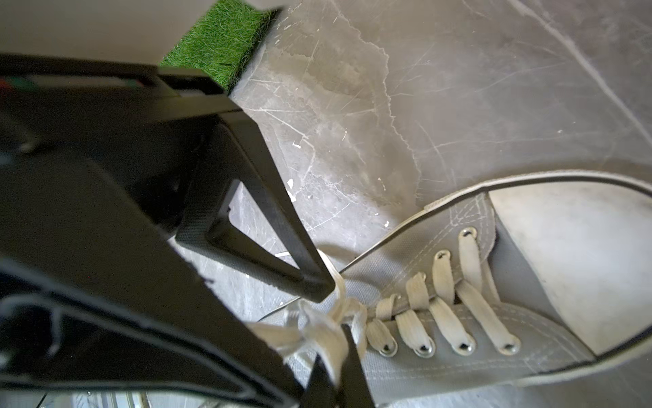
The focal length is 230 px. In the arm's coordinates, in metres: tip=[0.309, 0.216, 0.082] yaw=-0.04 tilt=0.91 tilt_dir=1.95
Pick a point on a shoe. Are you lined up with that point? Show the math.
Shoe: at (503, 289)
Where the gripper would land if lowered straight down: (334, 335)
Error right in the picture ≈ 0.065 m
Error up in the picture ≈ 0.018 m
Picture right, in the arm's axes = (cos(yaw), sin(yaw)) = (cos(-0.04), sin(-0.04)) = (0.999, -0.040)
Picture up, in the arm's axes = (-sin(yaw), cos(yaw)) = (0.040, 0.999)
Move = error right × picture right + error up × picture up = 0.065 × (0.999, -0.040) + 0.018 × (0.040, 0.999) = (0.066, 0.015) m
Target = tip + move = (0.309, 0.216) + (0.066, 0.015) = (0.375, 0.231) m
Length of the move = √(0.066² + 0.015²) = 0.068 m
Lined up (within 0.02 m)? 0.068 ≥ 0.02, so no
